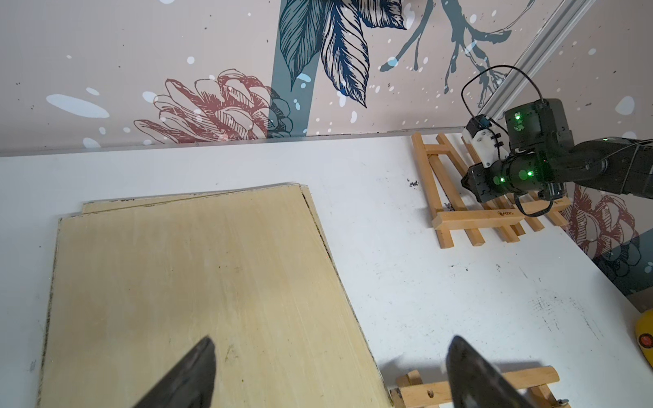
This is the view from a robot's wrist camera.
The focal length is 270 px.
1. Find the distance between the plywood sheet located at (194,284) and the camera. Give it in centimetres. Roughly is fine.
32
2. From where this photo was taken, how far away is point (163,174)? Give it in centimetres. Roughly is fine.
42
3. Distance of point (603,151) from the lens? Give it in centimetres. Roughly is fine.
33
